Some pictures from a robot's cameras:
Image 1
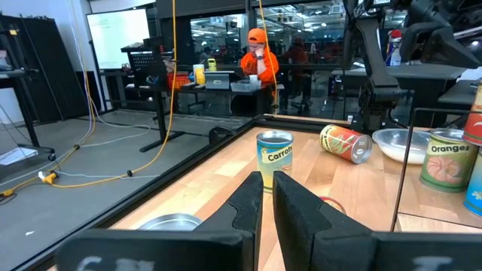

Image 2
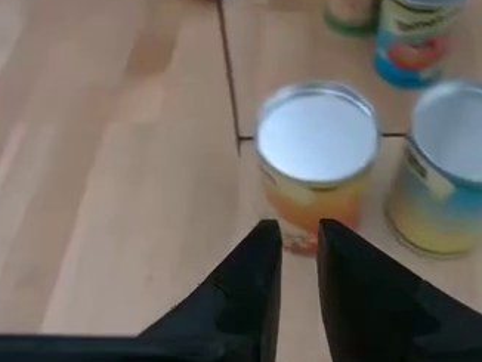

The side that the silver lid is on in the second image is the right.
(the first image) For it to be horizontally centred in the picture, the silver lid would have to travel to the left.
